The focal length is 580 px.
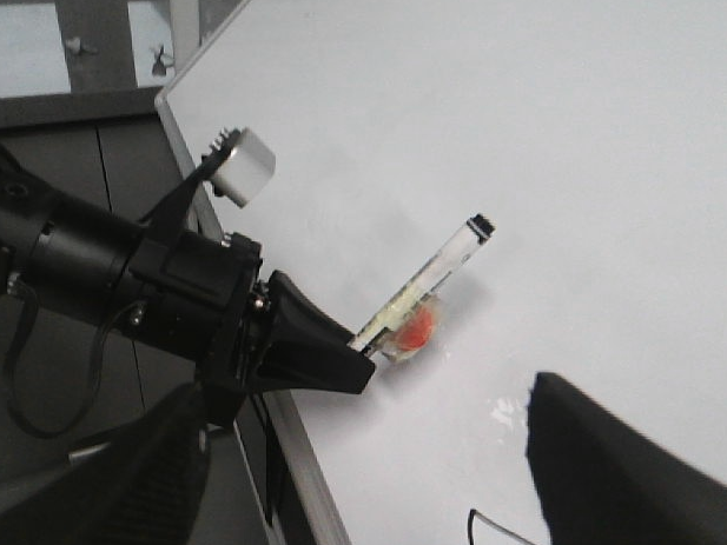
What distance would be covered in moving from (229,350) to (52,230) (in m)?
0.10

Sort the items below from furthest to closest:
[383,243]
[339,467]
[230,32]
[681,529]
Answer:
[230,32], [383,243], [339,467], [681,529]

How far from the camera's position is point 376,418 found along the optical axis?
0.36 metres

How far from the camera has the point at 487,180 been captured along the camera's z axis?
1.285 feet

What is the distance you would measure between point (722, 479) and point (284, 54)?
576 mm

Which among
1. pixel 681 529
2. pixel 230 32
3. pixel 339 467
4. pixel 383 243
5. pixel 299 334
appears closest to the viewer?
pixel 681 529

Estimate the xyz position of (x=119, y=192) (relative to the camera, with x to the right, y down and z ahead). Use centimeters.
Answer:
(-38.7, -12.7, 92.3)

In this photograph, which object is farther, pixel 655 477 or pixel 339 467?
pixel 339 467

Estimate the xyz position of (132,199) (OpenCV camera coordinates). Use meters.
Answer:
(-0.374, -0.119, 0.943)

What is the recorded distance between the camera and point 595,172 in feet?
1.12

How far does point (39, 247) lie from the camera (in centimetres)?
26.3

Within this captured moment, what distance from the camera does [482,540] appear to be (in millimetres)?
293

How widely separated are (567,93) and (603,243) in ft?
0.39

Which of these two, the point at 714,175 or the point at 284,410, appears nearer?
the point at 714,175

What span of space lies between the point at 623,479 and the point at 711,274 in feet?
0.80

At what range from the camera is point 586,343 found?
0.997ft

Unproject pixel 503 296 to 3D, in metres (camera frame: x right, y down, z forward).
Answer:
(0.084, 0.014, 0.345)

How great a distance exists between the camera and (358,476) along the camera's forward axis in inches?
13.81

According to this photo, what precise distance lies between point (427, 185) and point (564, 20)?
151mm

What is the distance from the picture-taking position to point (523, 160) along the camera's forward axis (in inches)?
14.92

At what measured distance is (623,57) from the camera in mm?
365

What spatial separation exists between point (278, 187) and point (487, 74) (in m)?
0.21

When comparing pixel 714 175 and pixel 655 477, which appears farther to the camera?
pixel 714 175
